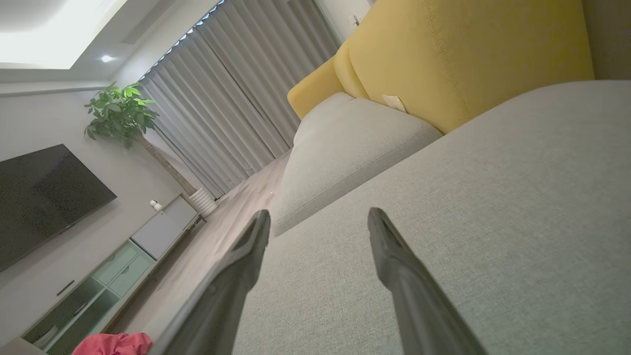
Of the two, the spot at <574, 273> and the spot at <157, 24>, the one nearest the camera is the spot at <574, 273>.
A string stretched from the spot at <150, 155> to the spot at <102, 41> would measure 147 cm.
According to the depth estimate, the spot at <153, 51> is 335 cm from the camera.
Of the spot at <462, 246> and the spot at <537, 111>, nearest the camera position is the spot at <462, 246>.
